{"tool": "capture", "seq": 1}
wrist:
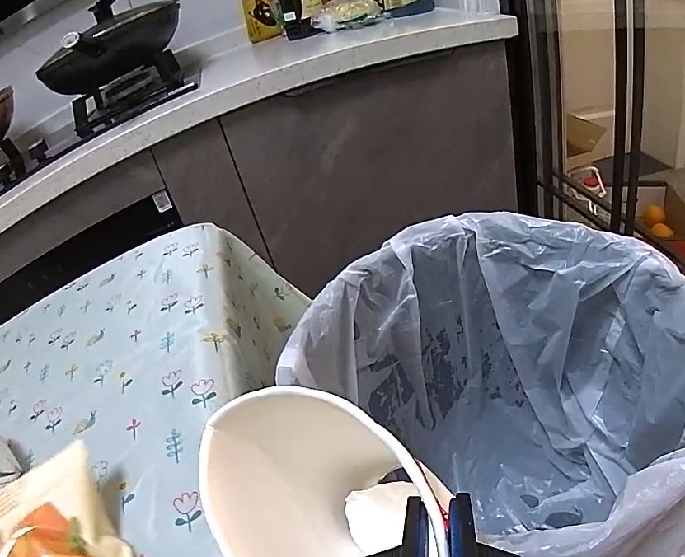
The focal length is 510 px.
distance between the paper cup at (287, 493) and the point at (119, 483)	16 centimeters
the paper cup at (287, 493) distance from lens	15 centimeters
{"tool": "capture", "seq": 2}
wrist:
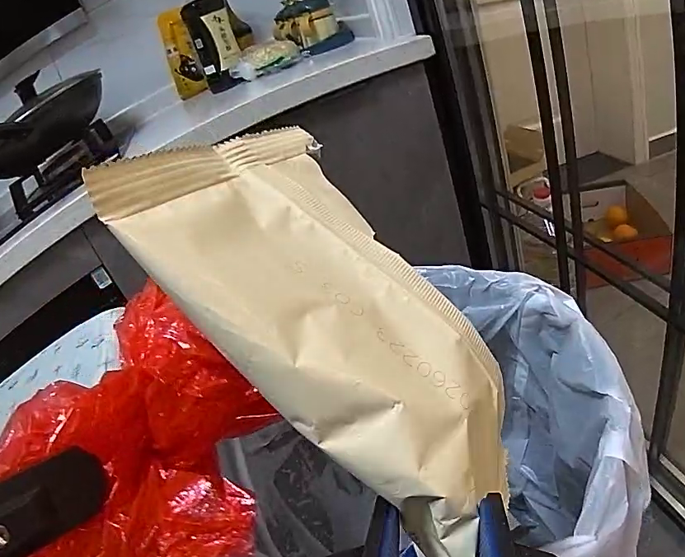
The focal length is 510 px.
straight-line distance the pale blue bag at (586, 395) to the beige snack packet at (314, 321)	17 centimeters
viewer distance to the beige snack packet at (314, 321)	11 centimeters
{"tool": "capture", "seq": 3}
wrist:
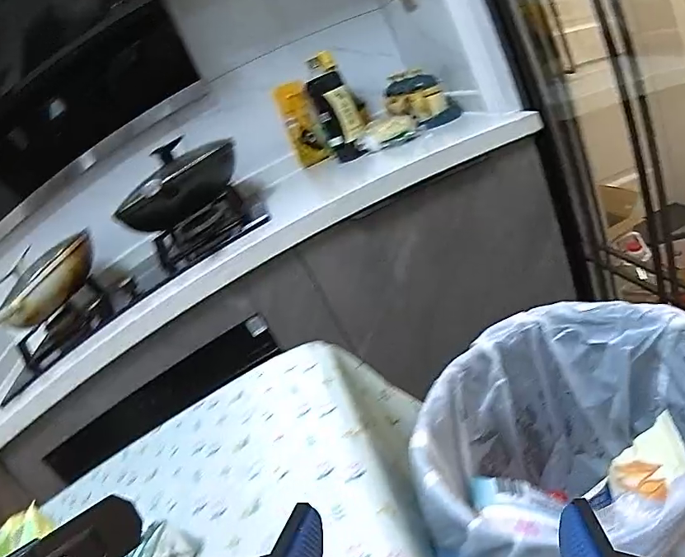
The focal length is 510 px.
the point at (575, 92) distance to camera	90 centimeters
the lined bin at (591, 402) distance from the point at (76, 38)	124 centimeters
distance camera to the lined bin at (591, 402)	43 centimeters
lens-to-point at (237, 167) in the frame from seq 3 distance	142 centimeters
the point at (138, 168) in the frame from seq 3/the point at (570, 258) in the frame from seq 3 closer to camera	The point at (570, 258) in the frame from seq 3
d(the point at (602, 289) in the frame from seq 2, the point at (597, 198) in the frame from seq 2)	16 centimeters
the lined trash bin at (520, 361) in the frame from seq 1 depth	39 centimeters
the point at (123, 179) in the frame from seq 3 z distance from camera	135 centimeters
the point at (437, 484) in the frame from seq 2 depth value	10 centimeters
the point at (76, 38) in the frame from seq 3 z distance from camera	98 centimeters
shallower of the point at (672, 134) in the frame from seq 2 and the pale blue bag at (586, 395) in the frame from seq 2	The pale blue bag at (586, 395) in the frame from seq 2
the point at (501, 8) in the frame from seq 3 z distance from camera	88 centimeters
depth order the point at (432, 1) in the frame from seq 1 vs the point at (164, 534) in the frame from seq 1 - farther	The point at (432, 1) in the frame from seq 1
